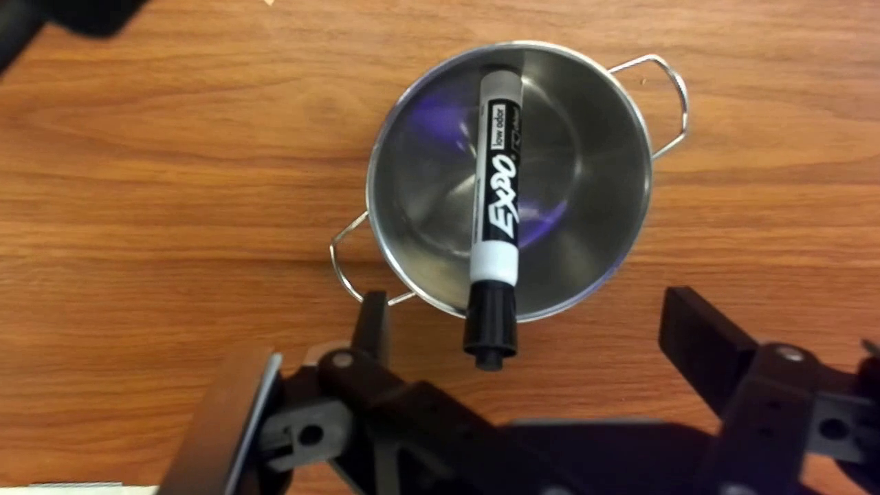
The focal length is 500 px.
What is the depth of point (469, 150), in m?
0.231
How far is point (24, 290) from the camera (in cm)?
25.0
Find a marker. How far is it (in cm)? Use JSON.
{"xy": [490, 320], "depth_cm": 17.0}
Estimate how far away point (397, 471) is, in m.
0.095
